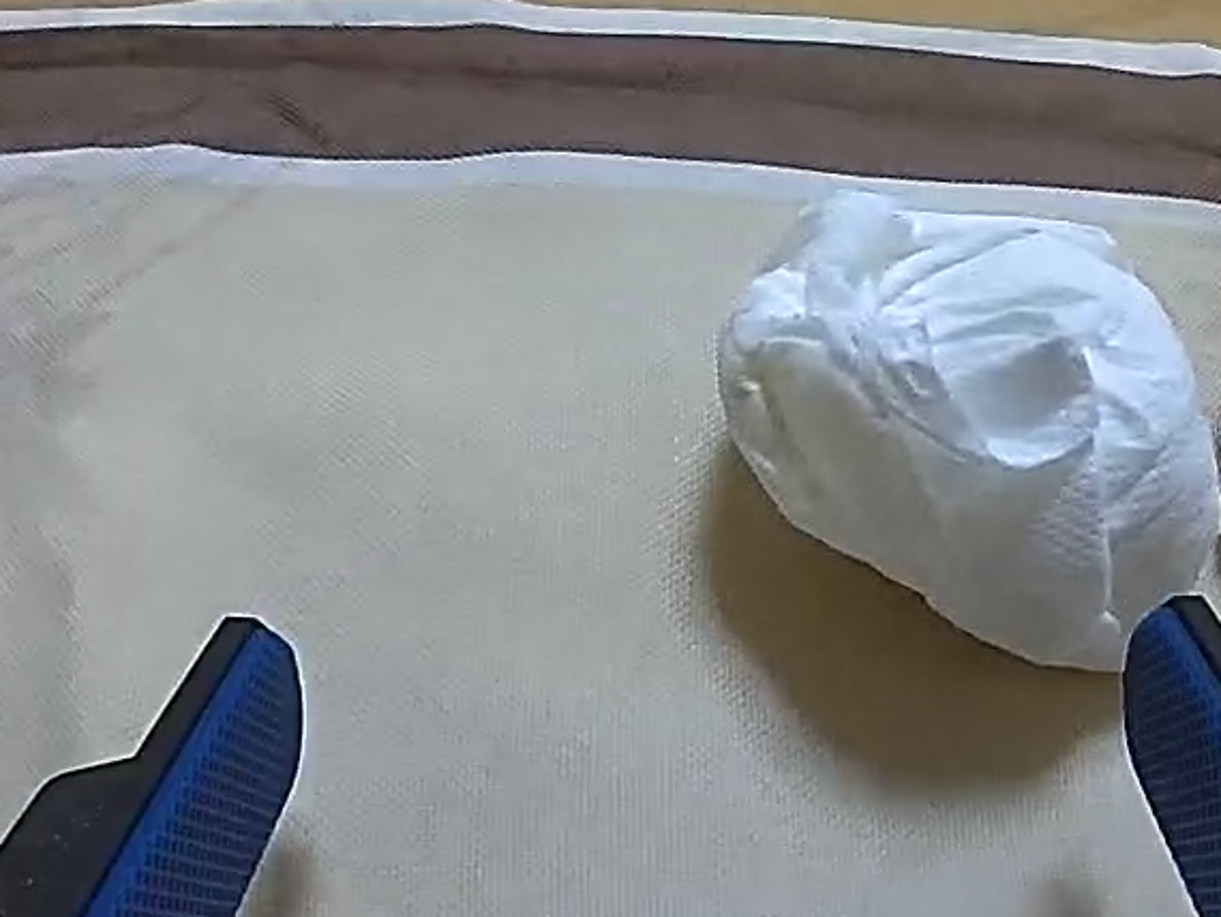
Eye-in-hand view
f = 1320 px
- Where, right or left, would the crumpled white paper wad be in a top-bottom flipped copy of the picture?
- right
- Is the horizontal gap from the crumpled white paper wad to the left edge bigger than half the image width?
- yes
